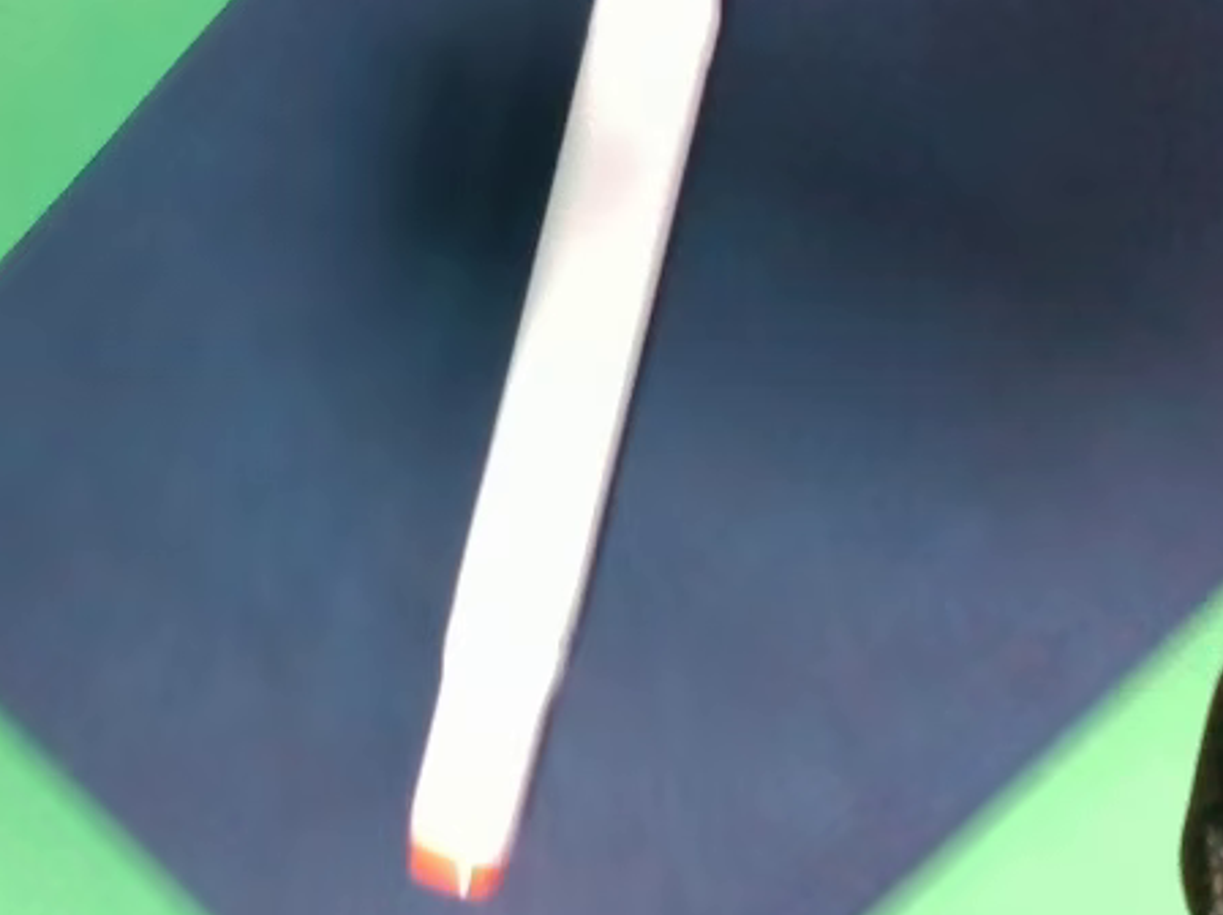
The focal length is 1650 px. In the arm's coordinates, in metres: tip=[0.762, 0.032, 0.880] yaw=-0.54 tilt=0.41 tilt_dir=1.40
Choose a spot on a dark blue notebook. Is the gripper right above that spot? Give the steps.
Dark blue notebook: at (962, 426)
Spot straight below the gripper: (581, 574)
Gap right in the image ≈ 0.055 m
Gap up in the image ≈ 0.021 m
Image right, in the arm's axes = (cos(yaw), sin(yaw)) = (cos(-0.54), sin(-0.54)) = (0.858, -0.514)
Image up, in the arm's axes = (-sin(yaw), cos(yaw)) = (0.514, 0.858)
Move = gap right * image right + gap up * image up = 0.055 * (0.858, -0.514) + 0.021 * (0.514, 0.858) = (0.058, -0.010) m
Goal = tip + move = (0.762, 0.032) + (0.058, -0.010) = (0.820, 0.022) m
Length of the move = sqrt(0.058^2 + (-0.010)^2) = 0.059 m
Lined up (within 0.02 m)? 0.059 >= 0.02, so no
